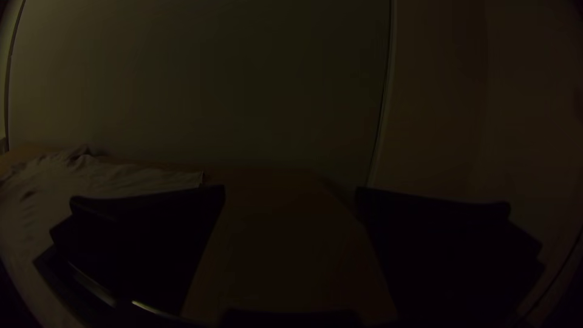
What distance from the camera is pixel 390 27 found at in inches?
24.21

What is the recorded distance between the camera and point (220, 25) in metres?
0.477

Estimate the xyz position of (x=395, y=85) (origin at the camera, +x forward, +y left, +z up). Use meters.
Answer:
(0.630, -0.357, 0.181)

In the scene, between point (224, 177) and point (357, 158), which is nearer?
point (224, 177)

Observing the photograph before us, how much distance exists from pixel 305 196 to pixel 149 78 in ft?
1.665

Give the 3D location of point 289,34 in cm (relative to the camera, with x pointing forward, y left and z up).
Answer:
(53.6, 0.3, 29.1)

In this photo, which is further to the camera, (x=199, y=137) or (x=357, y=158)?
(x=357, y=158)

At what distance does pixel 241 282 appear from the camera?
19.4 centimetres

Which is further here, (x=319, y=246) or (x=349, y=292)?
(x=319, y=246)

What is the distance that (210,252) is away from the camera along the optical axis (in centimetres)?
23.2

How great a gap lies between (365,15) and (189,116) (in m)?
0.638

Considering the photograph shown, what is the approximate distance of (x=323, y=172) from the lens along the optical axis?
2.202 feet

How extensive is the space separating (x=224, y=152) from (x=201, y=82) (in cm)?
20.5

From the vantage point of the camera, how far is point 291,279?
210mm

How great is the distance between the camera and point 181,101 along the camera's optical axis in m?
0.500

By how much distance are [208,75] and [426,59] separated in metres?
0.647

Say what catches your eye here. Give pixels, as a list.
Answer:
- shirt [54,188]

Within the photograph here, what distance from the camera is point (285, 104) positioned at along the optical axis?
1.908ft
